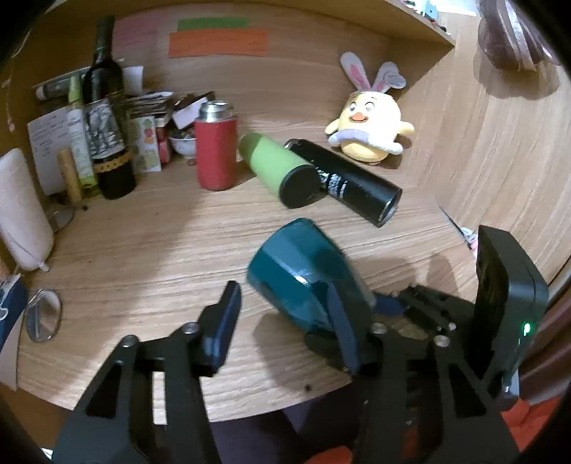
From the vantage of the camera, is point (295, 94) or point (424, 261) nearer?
point (424, 261)

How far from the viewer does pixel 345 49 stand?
1.260 ft

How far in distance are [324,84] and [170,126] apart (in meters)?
0.371

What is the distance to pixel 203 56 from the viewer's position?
320mm

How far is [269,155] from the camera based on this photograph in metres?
0.302

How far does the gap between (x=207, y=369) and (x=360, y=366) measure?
2.10 inches

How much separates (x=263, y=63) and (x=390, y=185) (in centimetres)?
37.3

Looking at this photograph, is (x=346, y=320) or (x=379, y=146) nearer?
(x=346, y=320)

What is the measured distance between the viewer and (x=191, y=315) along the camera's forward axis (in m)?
0.168

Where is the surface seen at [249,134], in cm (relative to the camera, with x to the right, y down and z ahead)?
(-6.4, -17.1, 35.9)

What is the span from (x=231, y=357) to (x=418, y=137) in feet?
1.757

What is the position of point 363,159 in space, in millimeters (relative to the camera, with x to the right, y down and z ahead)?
(176, -163, 458)

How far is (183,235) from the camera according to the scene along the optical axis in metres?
0.239

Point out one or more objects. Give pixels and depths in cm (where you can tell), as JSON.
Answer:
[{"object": "yellow plush chick", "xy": [368, 128], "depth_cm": 40.5}, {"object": "red flask", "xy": [215, 160], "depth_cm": 28.3}, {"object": "wine bottle", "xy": [107, 118]}, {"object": "green flask", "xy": [278, 171], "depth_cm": 27.6}, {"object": "small mirror", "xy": [42, 316]}, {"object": "cup", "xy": [303, 278], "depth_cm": 14.2}]

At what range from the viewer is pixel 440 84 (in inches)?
11.72

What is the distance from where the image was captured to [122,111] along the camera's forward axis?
215 millimetres

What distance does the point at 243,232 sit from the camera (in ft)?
0.843

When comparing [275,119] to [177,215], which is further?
[275,119]
